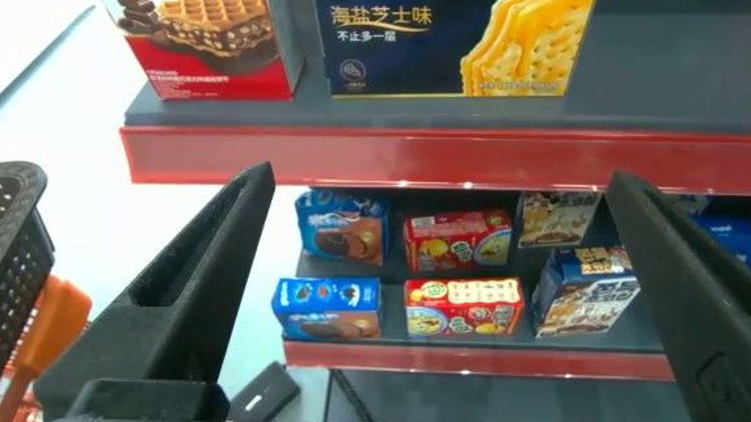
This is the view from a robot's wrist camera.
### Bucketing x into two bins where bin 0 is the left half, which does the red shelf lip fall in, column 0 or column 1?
column 1

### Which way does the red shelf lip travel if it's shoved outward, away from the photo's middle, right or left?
right

